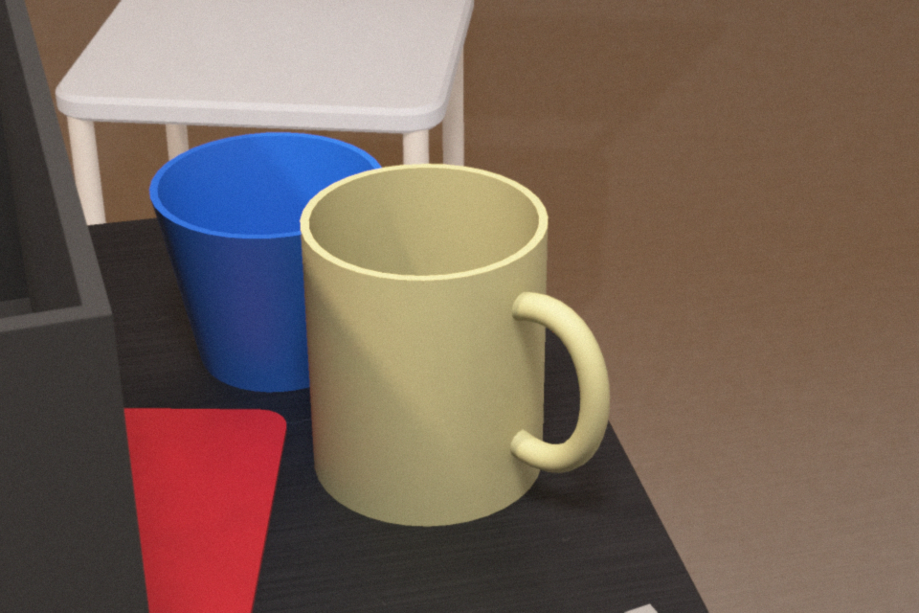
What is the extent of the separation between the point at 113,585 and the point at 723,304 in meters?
2.134

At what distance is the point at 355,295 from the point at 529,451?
88 millimetres

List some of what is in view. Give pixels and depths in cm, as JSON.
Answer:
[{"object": "mug", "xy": [437, 345], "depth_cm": 58.5}]

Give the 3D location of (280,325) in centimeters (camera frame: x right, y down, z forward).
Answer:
(-6.9, 0.7, 67.5)

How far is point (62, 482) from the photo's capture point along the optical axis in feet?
1.109

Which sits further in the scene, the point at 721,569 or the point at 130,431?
the point at 721,569

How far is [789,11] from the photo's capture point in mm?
3389

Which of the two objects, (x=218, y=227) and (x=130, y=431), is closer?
(x=130, y=431)

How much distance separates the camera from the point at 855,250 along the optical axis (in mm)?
2572

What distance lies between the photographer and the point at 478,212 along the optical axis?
647 mm

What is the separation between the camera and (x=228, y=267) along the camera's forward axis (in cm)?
65.8

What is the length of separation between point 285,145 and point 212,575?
0.204 metres

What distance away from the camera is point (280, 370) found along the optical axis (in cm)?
69.0

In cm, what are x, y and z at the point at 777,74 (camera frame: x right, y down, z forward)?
(57.0, -41.5, 313.0)

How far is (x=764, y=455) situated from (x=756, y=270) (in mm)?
458

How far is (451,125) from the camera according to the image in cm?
232.7

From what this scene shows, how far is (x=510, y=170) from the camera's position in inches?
110.45

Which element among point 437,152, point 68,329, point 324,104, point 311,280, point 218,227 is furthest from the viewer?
point 437,152
